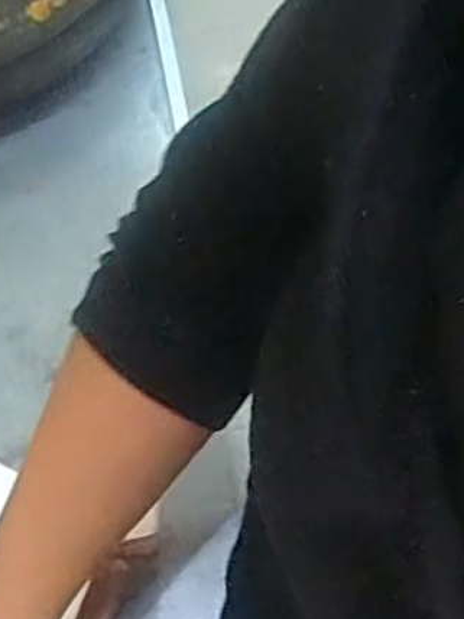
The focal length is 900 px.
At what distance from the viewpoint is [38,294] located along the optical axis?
26.68 inches

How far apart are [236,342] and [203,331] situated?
0.060 ft

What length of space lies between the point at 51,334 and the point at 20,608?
0.263 m

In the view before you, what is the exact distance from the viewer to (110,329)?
0.453 meters

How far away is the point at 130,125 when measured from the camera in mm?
750

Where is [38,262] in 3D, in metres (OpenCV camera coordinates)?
(-0.148, -0.034, 0.697)

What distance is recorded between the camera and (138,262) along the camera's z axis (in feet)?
1.454

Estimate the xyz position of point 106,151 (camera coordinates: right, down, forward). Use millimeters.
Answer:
(-100, -122, 742)

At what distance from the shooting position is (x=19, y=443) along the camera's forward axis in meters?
0.605

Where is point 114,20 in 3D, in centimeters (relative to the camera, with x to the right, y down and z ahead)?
(-9.3, -22.2, 75.5)

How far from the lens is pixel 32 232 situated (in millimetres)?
712

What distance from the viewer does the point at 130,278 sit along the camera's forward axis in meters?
0.445

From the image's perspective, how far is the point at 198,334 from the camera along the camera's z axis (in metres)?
0.461

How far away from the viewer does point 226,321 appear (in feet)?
1.504
